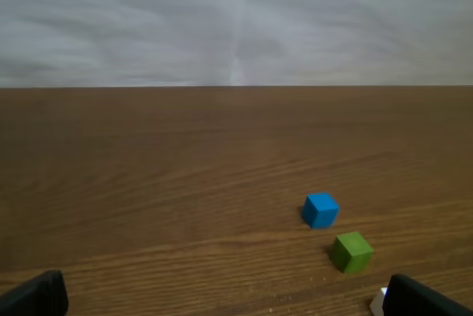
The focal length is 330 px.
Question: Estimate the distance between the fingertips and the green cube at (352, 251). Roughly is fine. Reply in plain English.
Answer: The Euclidean distance from the gripper fingertips to the green cube at (352, 251) is 25 centimetres.

